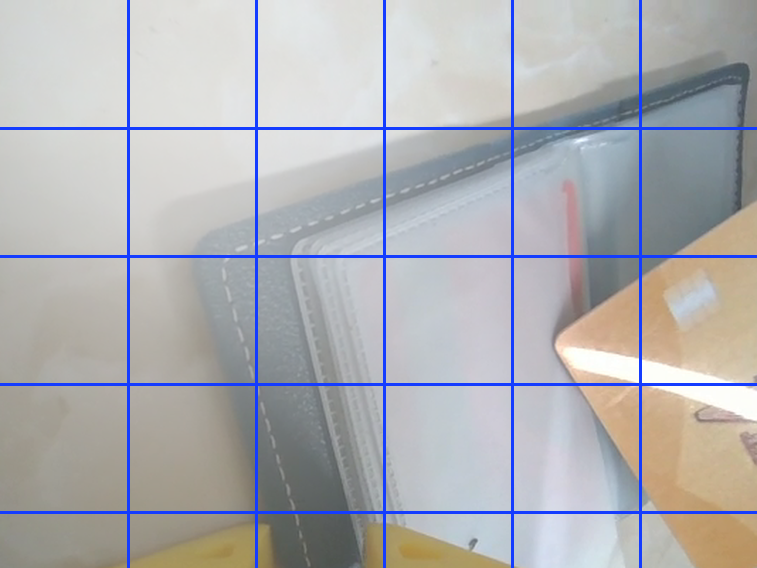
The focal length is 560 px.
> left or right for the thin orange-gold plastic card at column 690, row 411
right
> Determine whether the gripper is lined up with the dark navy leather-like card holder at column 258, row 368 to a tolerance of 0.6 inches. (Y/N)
N.
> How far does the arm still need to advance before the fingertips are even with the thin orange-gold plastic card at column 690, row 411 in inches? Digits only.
1.1
